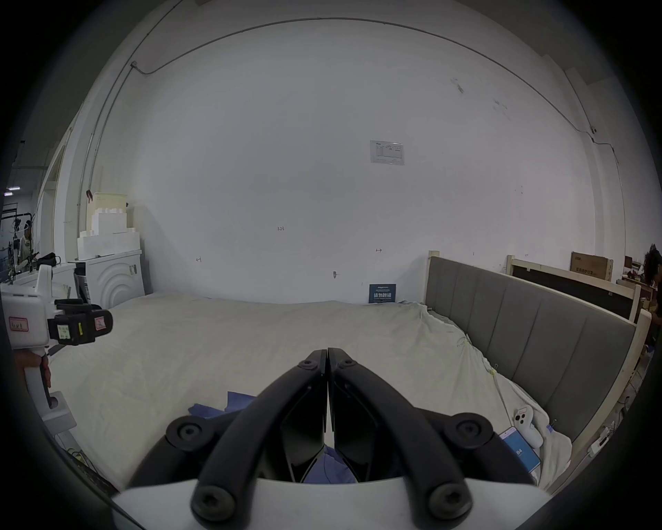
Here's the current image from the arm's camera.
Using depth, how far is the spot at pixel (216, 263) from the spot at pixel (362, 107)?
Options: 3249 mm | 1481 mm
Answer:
1481 mm
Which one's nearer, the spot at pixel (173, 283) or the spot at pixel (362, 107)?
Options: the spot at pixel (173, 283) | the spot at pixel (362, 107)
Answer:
the spot at pixel (362, 107)
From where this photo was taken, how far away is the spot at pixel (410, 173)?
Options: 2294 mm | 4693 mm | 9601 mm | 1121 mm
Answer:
1121 mm
